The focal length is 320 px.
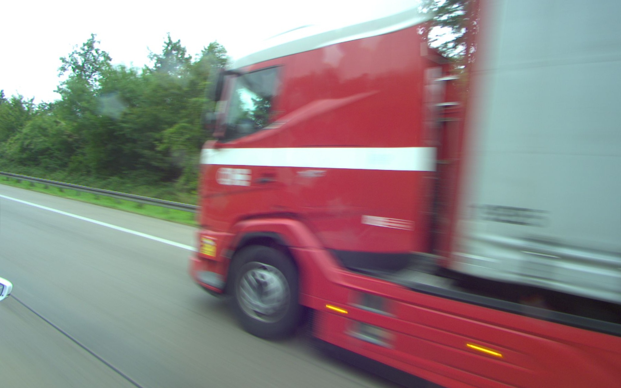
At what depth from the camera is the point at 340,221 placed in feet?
10.2

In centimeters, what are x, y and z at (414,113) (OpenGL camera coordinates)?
(87, 73, -272)

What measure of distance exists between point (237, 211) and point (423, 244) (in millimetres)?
2164

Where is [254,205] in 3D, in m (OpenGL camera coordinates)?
(-0.65, -0.03, -3.63)

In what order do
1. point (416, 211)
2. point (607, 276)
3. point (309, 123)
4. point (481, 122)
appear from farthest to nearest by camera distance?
1. point (309, 123)
2. point (416, 211)
3. point (481, 122)
4. point (607, 276)

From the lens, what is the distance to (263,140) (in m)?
3.59

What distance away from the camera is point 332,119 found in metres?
3.12

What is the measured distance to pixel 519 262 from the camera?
2.31 m

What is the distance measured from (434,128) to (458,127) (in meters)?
0.18

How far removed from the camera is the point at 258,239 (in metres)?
3.54

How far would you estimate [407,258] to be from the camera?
269cm

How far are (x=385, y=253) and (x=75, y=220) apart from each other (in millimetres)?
10813

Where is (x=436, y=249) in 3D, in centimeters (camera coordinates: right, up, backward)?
(101, -37, -258)

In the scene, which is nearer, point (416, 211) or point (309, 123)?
point (416, 211)

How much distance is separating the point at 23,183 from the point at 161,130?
33.4ft

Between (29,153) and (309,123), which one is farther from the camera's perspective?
(29,153)

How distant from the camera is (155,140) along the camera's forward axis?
21.3 meters

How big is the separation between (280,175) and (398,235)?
4.55ft

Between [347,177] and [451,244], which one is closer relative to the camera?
[451,244]

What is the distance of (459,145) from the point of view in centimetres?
254

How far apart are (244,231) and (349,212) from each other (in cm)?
134

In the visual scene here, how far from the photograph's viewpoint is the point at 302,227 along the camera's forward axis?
3.31 meters

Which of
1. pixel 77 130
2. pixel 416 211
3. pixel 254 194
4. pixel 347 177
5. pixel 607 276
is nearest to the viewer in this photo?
pixel 607 276
